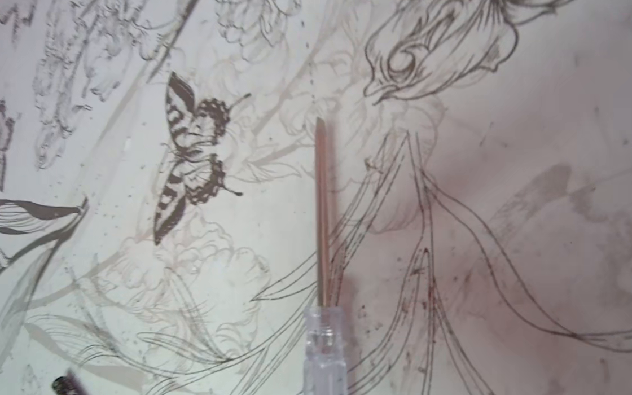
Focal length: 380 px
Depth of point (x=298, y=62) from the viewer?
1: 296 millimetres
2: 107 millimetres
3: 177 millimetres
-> 3
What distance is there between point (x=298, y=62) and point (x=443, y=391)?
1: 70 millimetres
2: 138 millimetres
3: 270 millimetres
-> 2
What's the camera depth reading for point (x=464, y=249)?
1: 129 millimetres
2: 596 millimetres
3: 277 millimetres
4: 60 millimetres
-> 1
